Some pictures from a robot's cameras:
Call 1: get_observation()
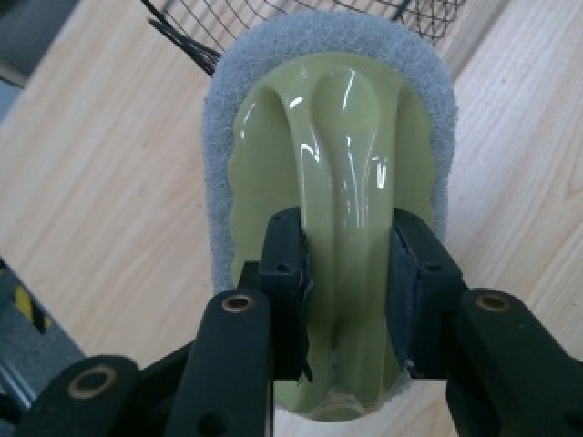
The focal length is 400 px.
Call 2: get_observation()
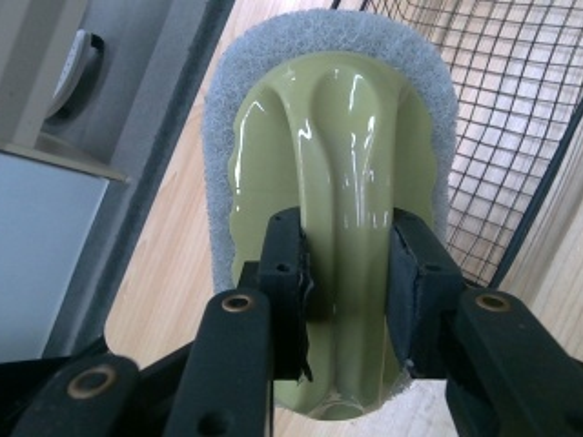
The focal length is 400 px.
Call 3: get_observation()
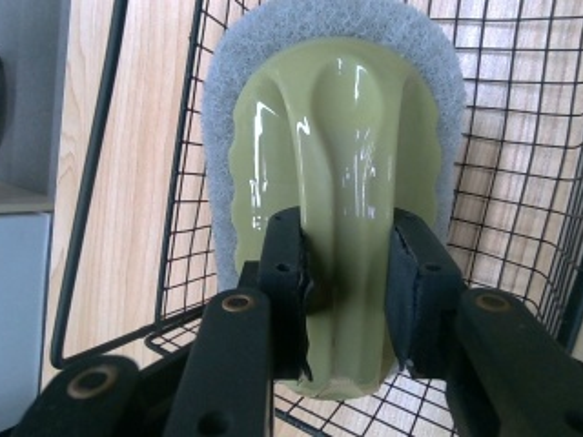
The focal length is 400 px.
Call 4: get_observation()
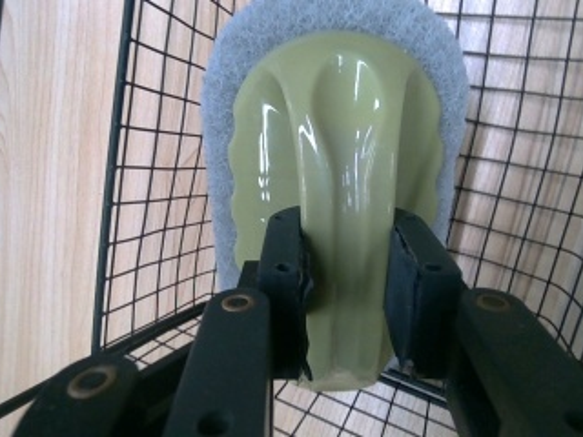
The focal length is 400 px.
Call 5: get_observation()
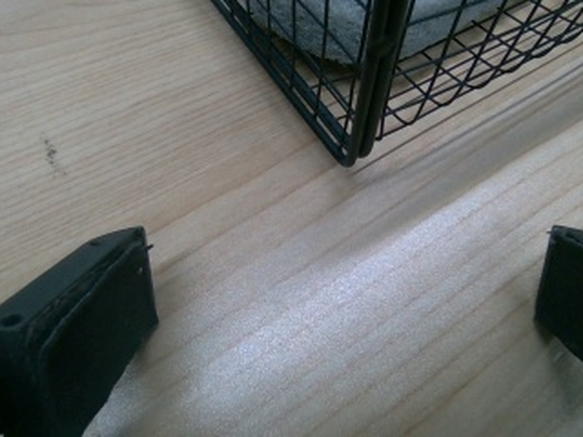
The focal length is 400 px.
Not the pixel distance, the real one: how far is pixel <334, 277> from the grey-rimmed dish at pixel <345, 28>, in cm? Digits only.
6.9
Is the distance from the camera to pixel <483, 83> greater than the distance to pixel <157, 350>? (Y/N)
Y
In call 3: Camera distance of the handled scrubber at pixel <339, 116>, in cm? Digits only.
9.0
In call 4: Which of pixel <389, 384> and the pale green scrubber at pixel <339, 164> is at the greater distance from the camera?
pixel <389, 384>
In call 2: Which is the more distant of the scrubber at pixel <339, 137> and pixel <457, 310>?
scrubber at pixel <339, 137>
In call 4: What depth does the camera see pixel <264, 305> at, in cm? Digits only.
7.1
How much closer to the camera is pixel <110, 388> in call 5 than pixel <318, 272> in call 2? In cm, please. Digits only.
2.4
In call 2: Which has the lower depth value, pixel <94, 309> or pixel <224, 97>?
pixel <224, 97>
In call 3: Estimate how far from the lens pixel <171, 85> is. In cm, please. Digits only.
26.8
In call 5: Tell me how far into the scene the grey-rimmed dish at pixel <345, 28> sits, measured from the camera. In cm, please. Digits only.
11.0
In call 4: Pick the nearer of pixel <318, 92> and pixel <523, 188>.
pixel <318, 92>
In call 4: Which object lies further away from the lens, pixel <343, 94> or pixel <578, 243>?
pixel <578, 243>
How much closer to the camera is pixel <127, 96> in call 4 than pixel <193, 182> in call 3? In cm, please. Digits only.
3.8
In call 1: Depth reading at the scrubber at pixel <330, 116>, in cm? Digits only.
9.3
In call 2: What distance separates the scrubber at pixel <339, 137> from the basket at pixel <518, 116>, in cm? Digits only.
23.6
